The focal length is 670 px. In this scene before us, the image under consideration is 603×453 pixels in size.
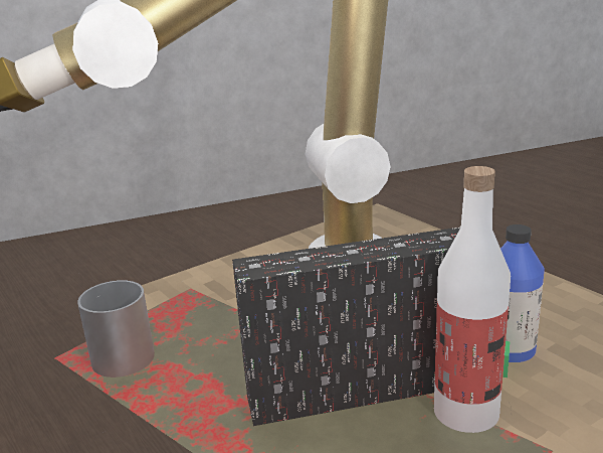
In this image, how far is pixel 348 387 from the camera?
798mm

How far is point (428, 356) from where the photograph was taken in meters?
0.81

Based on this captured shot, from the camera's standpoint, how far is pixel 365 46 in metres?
0.98

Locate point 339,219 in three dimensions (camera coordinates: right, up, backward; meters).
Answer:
(0.061, 0.011, -1.086)

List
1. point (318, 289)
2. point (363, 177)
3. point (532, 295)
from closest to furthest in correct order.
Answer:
point (318, 289) → point (532, 295) → point (363, 177)

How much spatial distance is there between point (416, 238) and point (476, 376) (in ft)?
0.56

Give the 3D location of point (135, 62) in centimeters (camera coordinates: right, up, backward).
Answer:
(-21.8, 21.4, -87.7)

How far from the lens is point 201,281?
3.723 ft

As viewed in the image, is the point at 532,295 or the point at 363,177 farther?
the point at 363,177

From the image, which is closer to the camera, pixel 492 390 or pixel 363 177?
pixel 492 390

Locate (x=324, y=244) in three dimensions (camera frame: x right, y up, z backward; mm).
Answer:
(39, -31, -1161)

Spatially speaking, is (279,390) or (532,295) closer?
(279,390)

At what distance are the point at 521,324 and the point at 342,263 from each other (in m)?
0.28

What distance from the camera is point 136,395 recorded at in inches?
33.83

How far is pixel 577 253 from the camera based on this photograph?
266.7 cm

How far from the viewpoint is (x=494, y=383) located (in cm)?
74.3

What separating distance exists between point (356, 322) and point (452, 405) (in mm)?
142

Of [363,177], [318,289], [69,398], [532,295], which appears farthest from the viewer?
[69,398]

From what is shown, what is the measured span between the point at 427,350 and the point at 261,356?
0.20 metres

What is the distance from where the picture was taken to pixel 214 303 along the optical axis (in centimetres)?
106.3

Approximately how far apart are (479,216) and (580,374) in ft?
1.02

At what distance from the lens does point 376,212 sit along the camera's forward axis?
1364mm

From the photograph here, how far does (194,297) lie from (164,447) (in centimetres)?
86.0
